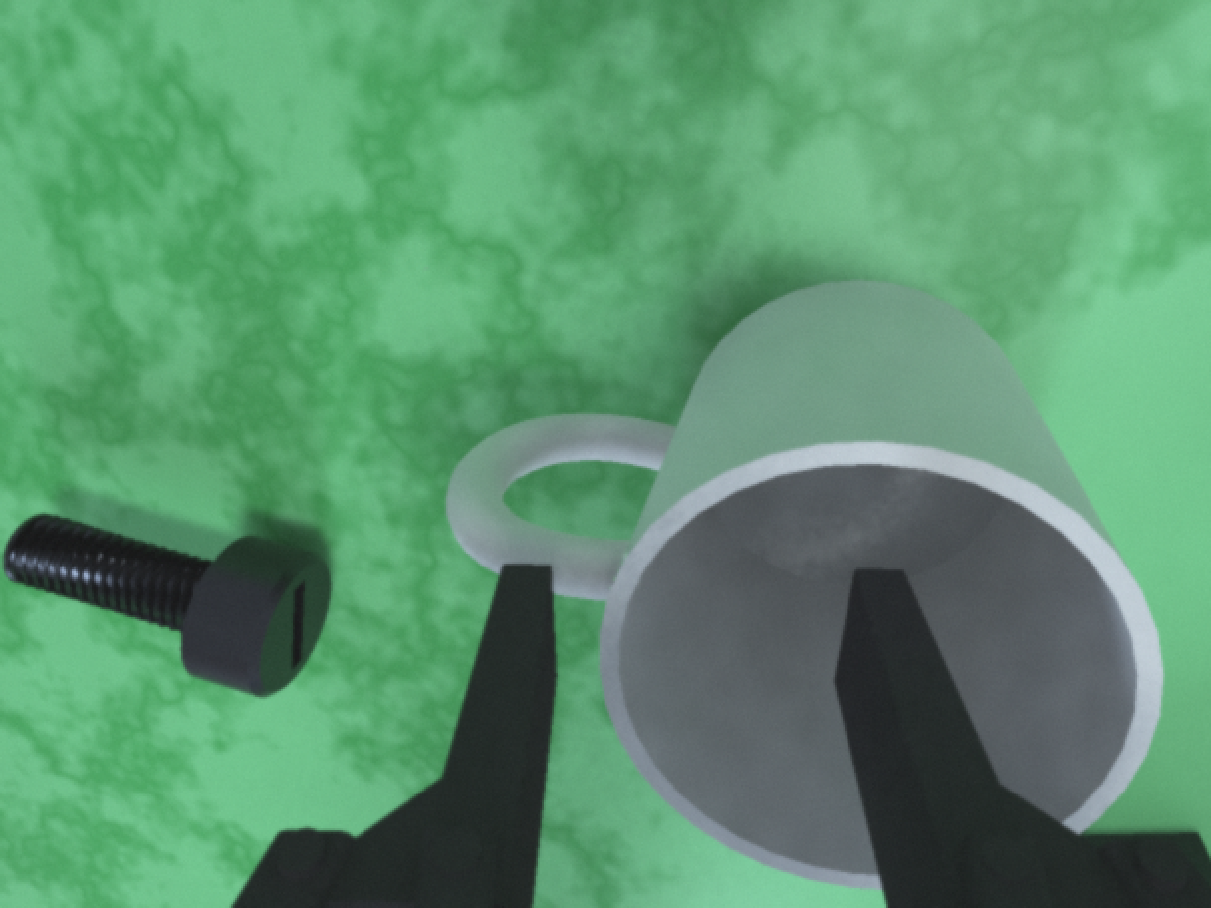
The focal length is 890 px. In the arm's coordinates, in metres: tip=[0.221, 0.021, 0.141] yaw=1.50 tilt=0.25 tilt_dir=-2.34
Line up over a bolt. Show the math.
Bolt: at (228, 616)
Going straight down, the gripper lands at: (744, 428)
Gap right in the picture ≈ -0.117 m
Gap up in the picture ≈ -0.047 m
Picture right, in the arm's axes = (cos(yaw), sin(yaw)) = (cos(1.50), sin(1.50)) = (0.071, 0.997)
Picture up, in the arm's axes = (-sin(yaw), cos(yaw)) = (-0.997, 0.071)
Move = gap right × picture right + gap up × picture up = -0.117 × (0.071, 0.997) + (-0.047) × (-0.997, 0.071) = (0.039, -0.120) m
Goal = tip + move = (0.221, 0.021) + (0.039, -0.120) = (0.260, -0.099) m
Distance to move = √(0.039² + (-0.120)²) = 0.126 m
Lined up already (within 0.02 m)? 0.126 ≥ 0.02, so no
